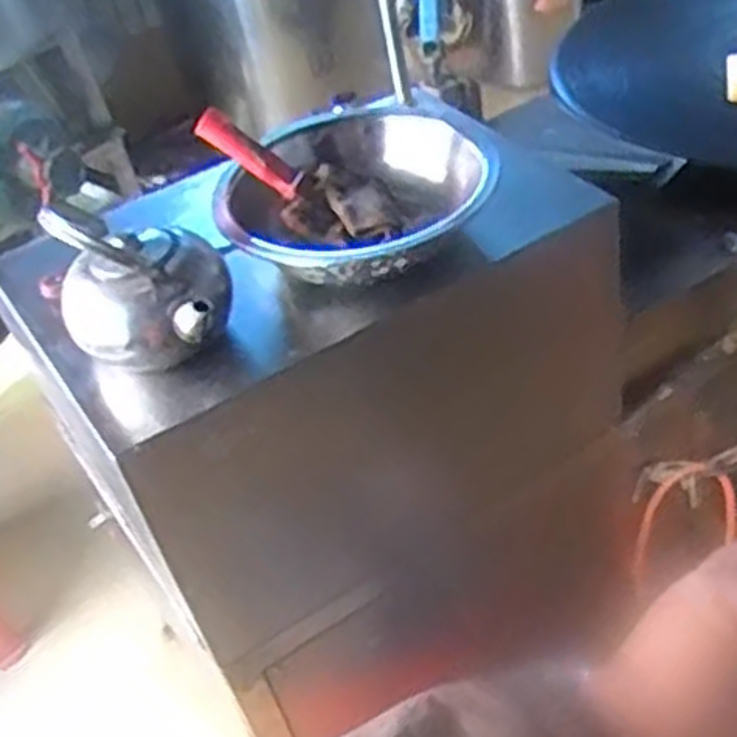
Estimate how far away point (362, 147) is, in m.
0.96
